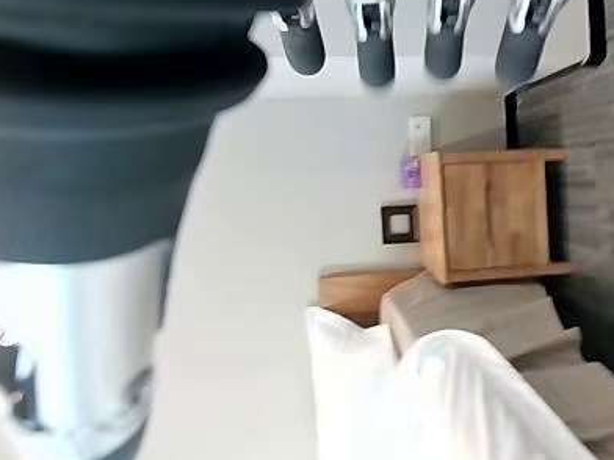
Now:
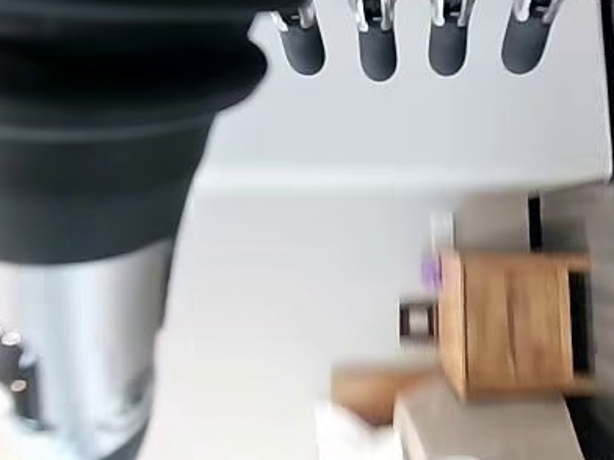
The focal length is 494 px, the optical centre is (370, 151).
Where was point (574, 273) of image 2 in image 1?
[550, 162]
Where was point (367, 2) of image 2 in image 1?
on the gripper
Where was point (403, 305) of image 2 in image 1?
[384, 209]
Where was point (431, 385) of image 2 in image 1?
[414, 278]
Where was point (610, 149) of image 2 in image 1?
[588, 32]
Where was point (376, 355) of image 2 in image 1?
[360, 261]
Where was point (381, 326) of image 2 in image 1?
[363, 232]
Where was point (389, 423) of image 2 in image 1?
[376, 322]
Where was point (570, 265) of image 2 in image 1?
[547, 155]
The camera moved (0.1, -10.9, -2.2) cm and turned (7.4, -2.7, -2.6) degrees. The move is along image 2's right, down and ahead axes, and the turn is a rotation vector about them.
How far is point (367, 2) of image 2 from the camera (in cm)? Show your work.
Match in image 1: it moves with the camera, so can't triangulate
Depth ≈ 14.8 cm
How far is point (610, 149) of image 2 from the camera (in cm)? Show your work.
Match in image 1: (588, 32)
Lens distortion: small
Corrected for the turn = (588, 32) rotated by (-7.4, 2.7, 2.6) degrees = (615, 106)
Shift in y = 106 - 149 = -43 px
Pixels from centre = 106 - 151 = -45 px
Depth = (focal length · move down - pixels from centre · move ahead) / shift = (494 · (-10.9) - (-45) · (-2.2)) / (-43) = (-5384.6 - 99) / (-43) = -5483.6 / (-43) = 127.5 cm
